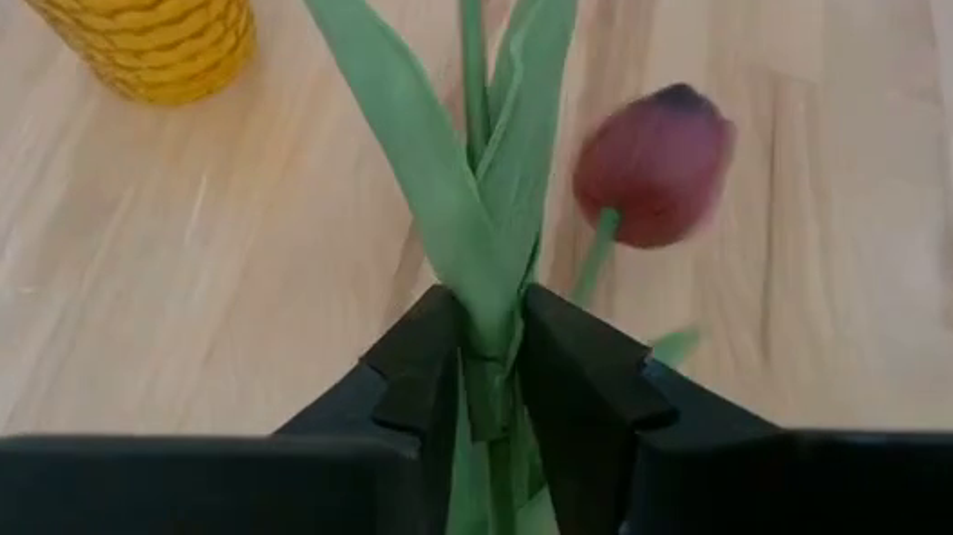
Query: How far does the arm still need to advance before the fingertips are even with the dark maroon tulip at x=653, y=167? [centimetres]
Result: Roughly 3.9 cm.
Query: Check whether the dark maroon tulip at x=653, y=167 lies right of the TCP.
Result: Yep.
